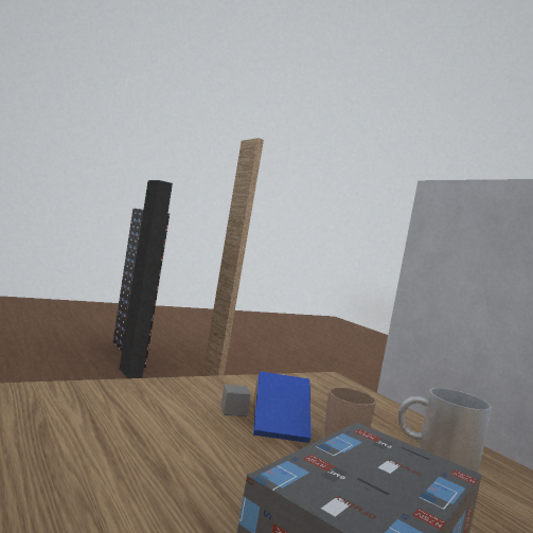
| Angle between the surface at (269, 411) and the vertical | 53 degrees |
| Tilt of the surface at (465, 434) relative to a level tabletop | 90 degrees |
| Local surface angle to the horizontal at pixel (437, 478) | 0 degrees |
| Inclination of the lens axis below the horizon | 3 degrees |
